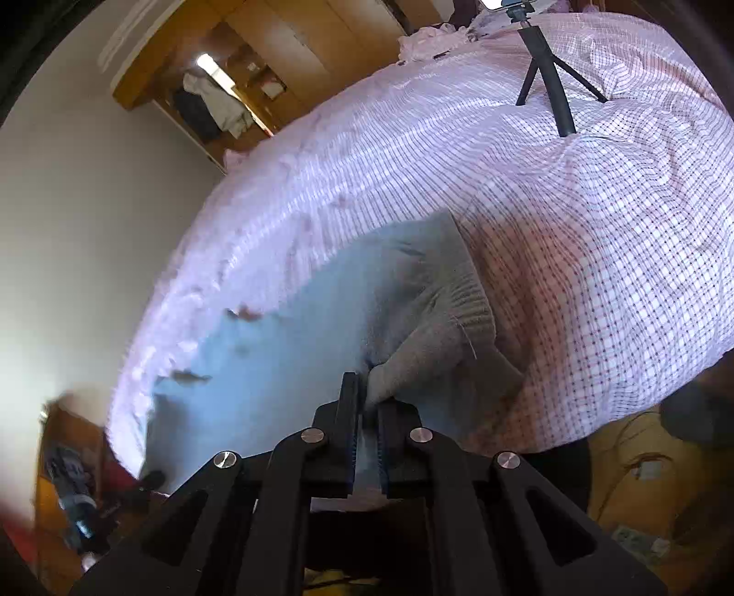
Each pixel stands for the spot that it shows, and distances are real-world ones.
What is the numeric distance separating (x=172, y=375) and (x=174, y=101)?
3679mm

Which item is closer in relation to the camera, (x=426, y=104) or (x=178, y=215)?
(x=426, y=104)

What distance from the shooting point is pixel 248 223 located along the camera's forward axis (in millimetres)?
516

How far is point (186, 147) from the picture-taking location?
8.542 feet

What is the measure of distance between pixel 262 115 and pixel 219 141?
0.79 meters

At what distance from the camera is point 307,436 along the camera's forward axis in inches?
3.07

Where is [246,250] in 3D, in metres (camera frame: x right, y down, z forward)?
(-0.204, -0.096, 0.444)

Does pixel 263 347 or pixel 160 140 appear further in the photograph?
pixel 160 140

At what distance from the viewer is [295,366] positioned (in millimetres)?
229

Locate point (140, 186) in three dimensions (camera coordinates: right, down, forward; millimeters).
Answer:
(-2190, -1172, 1886)

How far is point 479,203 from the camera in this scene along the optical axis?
190 mm

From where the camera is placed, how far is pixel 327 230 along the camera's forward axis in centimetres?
32.2

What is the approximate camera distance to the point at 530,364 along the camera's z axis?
0.14 meters

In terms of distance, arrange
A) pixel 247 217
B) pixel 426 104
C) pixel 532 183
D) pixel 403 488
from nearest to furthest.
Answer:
pixel 403 488, pixel 532 183, pixel 426 104, pixel 247 217

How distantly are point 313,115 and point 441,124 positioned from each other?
3.771 feet

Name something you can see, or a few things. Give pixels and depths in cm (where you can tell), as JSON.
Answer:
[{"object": "black phone tripod", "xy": [550, 87]}, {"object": "pants", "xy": [285, 348], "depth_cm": 24.7}]

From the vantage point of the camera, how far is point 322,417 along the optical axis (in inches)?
3.67

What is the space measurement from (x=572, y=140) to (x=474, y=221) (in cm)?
15.8
